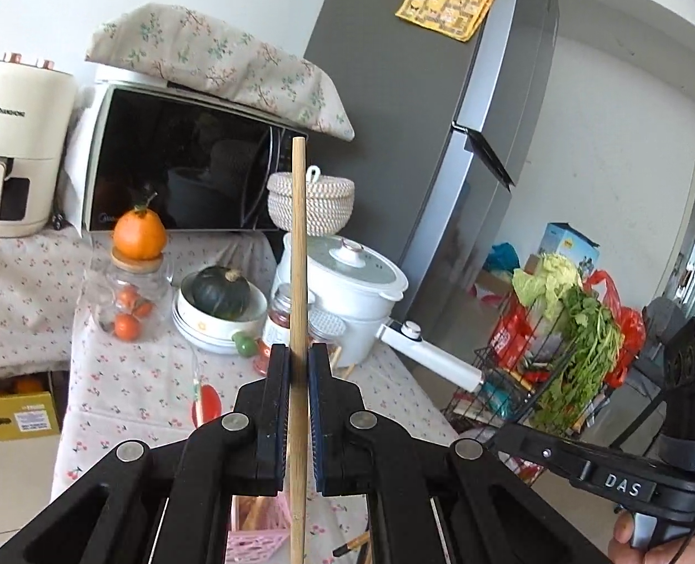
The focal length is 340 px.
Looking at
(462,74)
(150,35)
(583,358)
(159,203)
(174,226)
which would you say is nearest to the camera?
(150,35)

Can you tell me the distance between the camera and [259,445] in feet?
0.233

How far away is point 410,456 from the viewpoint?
68 millimetres

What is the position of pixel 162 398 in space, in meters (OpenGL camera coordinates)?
(-0.240, -0.160, -0.386)

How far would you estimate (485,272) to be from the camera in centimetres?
279.6

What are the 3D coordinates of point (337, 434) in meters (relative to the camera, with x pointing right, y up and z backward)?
(-0.002, -0.037, -0.077)

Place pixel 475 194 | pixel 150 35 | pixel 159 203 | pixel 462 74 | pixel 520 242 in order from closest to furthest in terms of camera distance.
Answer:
pixel 150 35 → pixel 159 203 → pixel 462 74 → pixel 475 194 → pixel 520 242

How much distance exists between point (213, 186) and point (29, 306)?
0.434 meters

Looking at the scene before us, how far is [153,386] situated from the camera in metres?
0.398

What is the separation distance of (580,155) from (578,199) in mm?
430

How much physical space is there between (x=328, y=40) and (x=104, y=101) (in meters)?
0.771

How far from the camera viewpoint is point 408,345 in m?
0.592

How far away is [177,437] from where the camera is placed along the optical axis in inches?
13.67

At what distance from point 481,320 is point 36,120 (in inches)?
101.25

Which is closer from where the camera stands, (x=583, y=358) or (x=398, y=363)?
(x=583, y=358)

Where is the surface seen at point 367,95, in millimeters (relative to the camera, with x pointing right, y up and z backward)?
(68, 503, -830)

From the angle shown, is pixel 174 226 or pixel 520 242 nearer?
pixel 174 226

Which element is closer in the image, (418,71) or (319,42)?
(418,71)

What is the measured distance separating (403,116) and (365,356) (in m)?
0.585

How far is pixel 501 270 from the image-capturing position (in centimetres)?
273.4

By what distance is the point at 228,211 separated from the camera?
2.228ft

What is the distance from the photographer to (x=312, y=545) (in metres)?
0.291

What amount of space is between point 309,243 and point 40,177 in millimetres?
502
